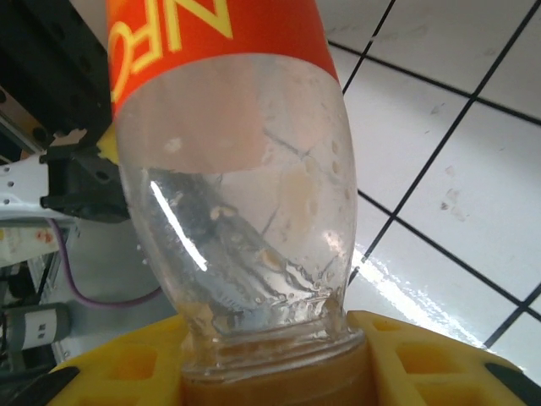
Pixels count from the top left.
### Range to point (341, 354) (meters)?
0.060 meters

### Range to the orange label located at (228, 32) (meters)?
0.067 meters

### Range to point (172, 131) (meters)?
0.065 meters

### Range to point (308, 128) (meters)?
0.074 meters

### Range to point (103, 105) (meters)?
0.183 meters

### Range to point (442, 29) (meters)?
0.246 meters

